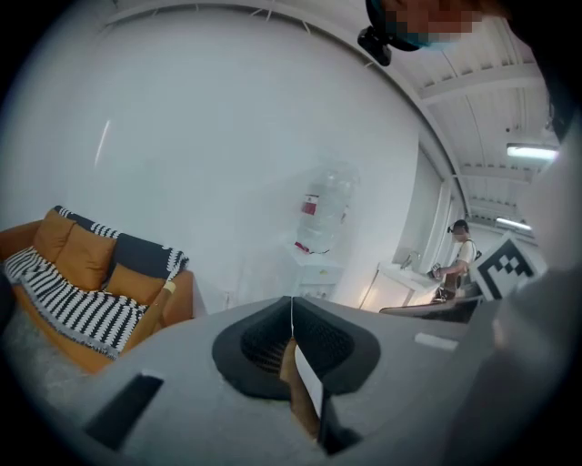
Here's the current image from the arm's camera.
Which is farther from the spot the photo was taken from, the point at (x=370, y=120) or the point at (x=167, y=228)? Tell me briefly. The point at (x=370, y=120), by depth.
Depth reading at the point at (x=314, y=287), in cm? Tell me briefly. Estimated at 68.2 centimetres.
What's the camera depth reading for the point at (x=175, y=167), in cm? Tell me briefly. Maybe 60.4 centimetres.
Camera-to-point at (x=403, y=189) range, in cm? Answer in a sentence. That's 117.6 centimetres.
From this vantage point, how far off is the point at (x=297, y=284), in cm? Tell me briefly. Around 63.2 centimetres.
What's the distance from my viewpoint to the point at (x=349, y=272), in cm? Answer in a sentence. I'd estimate 113.2 centimetres.
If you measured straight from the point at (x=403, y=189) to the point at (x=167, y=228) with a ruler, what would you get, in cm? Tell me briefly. Roughly 202.6 centimetres.
